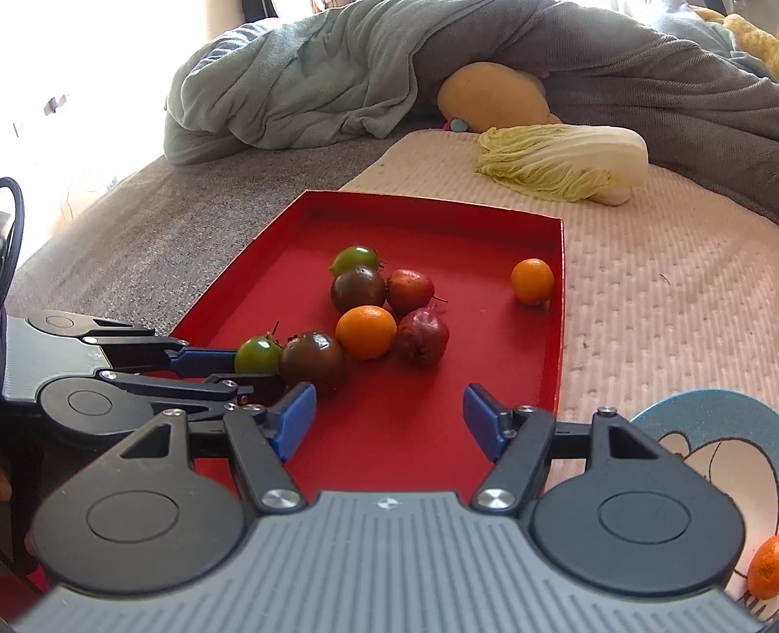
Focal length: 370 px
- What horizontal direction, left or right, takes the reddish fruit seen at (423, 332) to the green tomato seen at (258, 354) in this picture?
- Left
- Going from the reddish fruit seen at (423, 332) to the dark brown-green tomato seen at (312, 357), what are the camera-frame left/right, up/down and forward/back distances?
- Left: 6.3 cm; down: 1.3 cm; back: 0.7 cm
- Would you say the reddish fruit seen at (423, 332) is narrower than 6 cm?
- Yes
